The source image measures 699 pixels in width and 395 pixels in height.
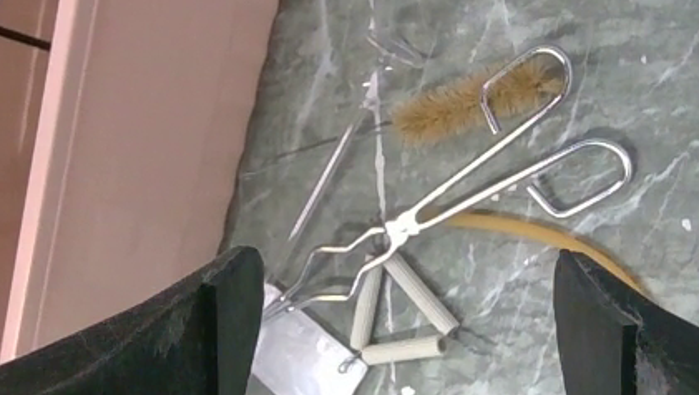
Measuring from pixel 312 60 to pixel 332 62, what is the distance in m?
0.015

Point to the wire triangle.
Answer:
[399, 317]

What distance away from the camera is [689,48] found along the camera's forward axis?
293 mm

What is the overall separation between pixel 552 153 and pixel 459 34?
83 millimetres

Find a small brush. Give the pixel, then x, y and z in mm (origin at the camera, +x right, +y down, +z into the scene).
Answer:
[465, 108], at (56, -43, 342)

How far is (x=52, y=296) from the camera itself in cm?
36.4

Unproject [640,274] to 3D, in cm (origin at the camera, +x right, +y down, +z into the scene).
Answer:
(13.1, 3.5, 31.3)

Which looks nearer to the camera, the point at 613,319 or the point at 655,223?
the point at 613,319

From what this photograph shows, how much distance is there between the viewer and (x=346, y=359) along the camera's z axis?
416mm

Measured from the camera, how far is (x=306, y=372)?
43.5cm

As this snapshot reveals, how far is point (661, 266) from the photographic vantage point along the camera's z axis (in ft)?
1.008

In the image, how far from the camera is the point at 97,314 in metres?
0.394

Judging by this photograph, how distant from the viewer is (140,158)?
375 millimetres

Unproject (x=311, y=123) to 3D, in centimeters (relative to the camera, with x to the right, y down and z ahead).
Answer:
(-2.1, -4.3, 42.7)

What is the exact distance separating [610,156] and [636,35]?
0.182 ft

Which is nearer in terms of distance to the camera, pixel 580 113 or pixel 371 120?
pixel 580 113

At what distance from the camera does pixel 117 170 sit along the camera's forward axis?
365 mm

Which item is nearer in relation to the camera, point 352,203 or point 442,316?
point 442,316

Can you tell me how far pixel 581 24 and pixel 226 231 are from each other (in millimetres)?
261
